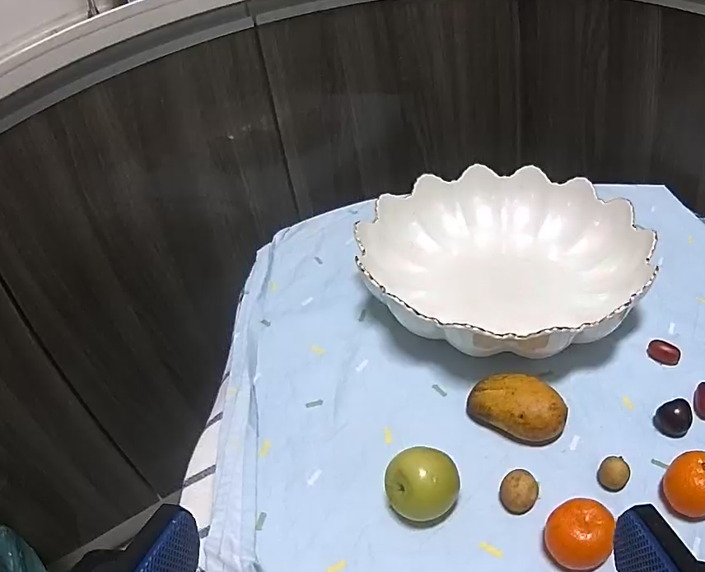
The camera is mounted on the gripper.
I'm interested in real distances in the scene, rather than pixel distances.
direct distance the spot at pixel (611, 401)–the spot at pixel (315, 158):
19.4 inches
the spot at pixel (586, 318) depth:
16.5 inches
farther from viewpoint the spot at pixel (655, 89) vs the spot at pixel (67, 90):
the spot at pixel (655, 89)
the spot at pixel (315, 158) depth estimate:
26.8 inches
viewer distance to the spot at pixel (611, 401):
13.8 inches
